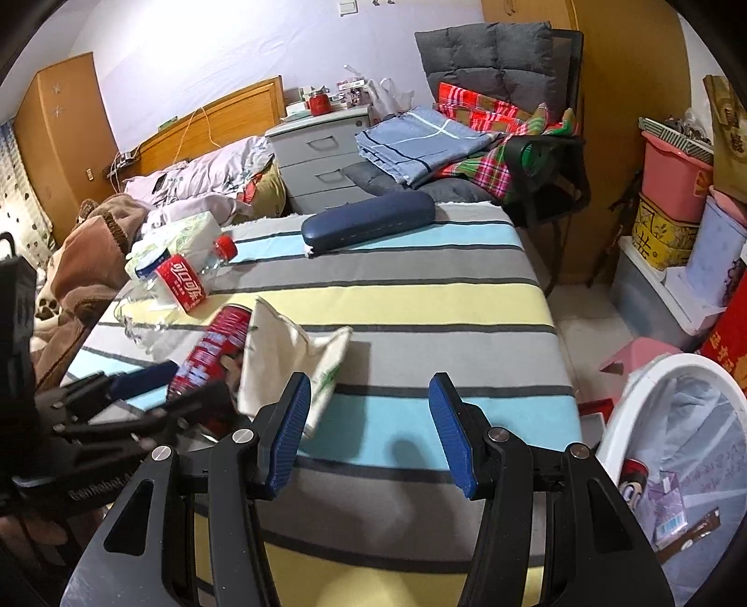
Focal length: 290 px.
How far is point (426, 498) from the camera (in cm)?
12.1
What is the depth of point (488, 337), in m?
0.185
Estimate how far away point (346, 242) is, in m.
0.295
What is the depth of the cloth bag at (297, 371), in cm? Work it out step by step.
True span ≈ 5.4 cm
Edge pixels: (244, 354), (335, 384)
Span in pixels = √((335 − 244)² + (384 − 354)²) = 96 px
Distance from the camera = focal length × true span / span in pixels = 290 × 5.4 / 96 = 16.3 cm
